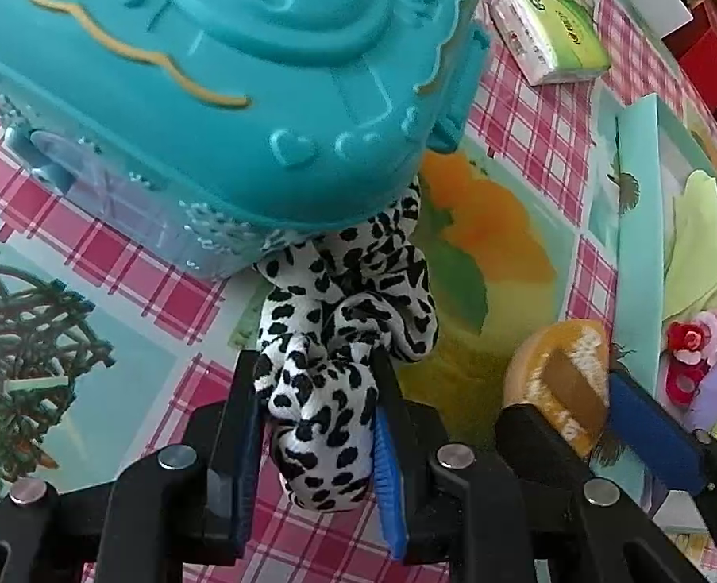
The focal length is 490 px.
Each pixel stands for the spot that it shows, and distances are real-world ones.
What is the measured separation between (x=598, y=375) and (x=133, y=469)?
0.142 meters

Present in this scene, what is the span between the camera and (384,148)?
5.6 cm

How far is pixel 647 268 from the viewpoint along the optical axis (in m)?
0.197

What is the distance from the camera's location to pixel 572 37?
205 mm

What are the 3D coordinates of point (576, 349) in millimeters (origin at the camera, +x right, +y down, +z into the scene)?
(71, 20, 146)

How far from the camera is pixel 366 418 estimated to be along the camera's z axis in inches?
3.88

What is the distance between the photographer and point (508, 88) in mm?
204

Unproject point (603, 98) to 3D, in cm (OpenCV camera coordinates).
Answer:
(15.2, -11.1, 25.2)

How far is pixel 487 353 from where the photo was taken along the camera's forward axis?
6.65 inches

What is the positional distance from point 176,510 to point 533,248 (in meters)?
0.165

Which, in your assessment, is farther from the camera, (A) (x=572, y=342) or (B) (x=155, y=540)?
(A) (x=572, y=342)

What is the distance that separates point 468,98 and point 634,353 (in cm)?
16.4

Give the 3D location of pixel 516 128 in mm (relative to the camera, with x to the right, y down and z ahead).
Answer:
(71, -70, 200)

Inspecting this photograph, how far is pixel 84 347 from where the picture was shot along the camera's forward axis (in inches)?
4.24

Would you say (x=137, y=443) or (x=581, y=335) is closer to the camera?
(x=137, y=443)

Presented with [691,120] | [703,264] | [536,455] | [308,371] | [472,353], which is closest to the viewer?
[308,371]

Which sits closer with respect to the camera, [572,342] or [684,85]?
[572,342]

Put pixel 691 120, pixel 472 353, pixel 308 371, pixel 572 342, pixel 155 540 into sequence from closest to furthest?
pixel 155 540
pixel 308 371
pixel 572 342
pixel 472 353
pixel 691 120

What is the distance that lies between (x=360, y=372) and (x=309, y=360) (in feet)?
0.035

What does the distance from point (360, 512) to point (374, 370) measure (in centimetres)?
5.6

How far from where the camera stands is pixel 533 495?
0.258ft

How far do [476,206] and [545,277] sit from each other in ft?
0.143

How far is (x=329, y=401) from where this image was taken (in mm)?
93
